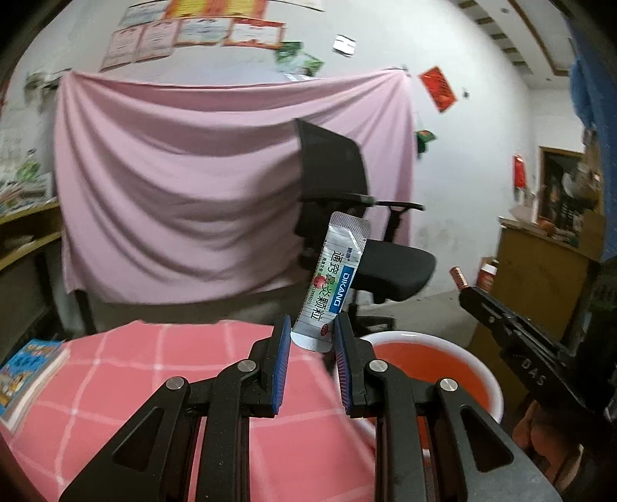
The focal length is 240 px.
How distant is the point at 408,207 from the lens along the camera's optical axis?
38.31 inches

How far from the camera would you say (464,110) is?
1.295 m

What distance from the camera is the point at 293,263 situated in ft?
3.583

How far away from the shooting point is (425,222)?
56.01 inches

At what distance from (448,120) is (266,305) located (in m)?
1.730

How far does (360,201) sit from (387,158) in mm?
759

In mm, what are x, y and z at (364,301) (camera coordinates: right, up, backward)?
(341, -252, -1421)

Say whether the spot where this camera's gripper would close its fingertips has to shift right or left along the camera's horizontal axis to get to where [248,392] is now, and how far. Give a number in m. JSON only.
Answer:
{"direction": "left", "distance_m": 0.020}

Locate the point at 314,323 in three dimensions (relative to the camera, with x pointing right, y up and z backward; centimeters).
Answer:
(0.3, -3.2, -12.0)

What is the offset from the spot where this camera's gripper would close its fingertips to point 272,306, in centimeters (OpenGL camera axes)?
(-18.8, -20.0, -106.0)

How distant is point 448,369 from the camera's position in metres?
0.355

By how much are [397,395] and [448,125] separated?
1.847 m

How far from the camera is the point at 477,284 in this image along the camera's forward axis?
6.375 feet

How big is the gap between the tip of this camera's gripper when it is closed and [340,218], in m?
0.061

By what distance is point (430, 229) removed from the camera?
57.65 inches

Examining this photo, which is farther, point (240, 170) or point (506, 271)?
point (240, 170)

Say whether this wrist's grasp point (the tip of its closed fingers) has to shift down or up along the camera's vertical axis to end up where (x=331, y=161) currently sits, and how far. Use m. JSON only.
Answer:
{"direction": "up", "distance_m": 0.420}

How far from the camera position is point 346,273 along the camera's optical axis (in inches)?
4.88

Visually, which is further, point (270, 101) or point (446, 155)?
point (446, 155)

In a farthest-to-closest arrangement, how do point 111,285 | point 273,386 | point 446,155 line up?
point 446,155 > point 111,285 > point 273,386

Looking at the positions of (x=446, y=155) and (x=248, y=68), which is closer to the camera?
(x=248, y=68)

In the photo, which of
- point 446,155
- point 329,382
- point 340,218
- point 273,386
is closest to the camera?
point 273,386

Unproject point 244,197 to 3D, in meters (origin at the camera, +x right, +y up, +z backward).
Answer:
(-0.266, 0.258, -0.918)

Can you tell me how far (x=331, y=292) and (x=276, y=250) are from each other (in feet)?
3.110

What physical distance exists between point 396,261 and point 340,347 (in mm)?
727

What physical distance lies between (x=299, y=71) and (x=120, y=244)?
1126 millimetres

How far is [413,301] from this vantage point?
158.2cm
